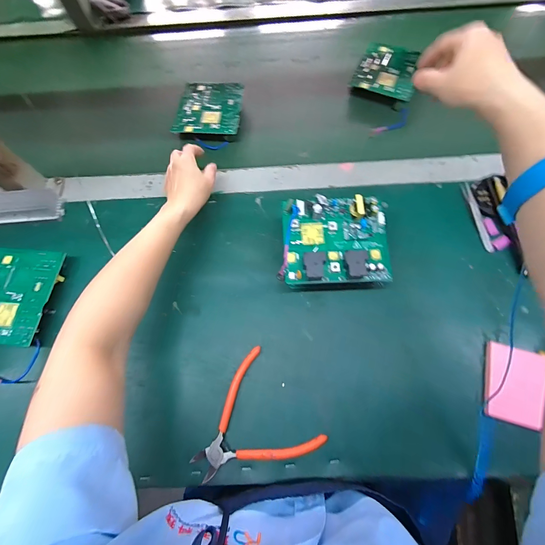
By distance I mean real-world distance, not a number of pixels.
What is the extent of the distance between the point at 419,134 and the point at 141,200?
1.598 ft

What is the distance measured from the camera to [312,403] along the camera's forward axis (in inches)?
13.29

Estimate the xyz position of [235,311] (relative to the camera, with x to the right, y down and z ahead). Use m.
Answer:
(-0.051, 0.054, 0.379)

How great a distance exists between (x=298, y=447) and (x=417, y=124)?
539 millimetres

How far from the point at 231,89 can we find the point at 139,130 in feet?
0.640

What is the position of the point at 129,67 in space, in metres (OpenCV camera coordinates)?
(-0.303, -0.435, 0.582)

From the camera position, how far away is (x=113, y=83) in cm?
57.6

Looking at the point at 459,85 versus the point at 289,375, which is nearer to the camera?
the point at 459,85

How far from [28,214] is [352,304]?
504 millimetres

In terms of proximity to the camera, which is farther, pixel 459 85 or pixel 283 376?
pixel 283 376

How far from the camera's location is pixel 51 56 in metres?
0.607

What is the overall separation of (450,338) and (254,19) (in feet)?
2.491

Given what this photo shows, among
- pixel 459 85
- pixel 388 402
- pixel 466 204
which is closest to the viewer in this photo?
pixel 459 85

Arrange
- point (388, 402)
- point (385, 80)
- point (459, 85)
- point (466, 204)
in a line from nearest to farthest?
point (459, 85)
point (388, 402)
point (466, 204)
point (385, 80)

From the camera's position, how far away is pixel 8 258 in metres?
0.389

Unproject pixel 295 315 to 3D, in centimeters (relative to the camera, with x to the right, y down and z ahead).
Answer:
(3.1, 5.8, 37.1)

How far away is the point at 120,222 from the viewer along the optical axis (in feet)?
1.395

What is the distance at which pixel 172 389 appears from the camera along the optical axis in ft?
1.169

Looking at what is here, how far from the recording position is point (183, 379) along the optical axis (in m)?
0.358

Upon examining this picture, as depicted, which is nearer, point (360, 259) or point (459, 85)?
point (459, 85)

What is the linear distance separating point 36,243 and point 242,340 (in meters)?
0.351

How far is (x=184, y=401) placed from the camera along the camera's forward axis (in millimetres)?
348

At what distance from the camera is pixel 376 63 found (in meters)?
0.516
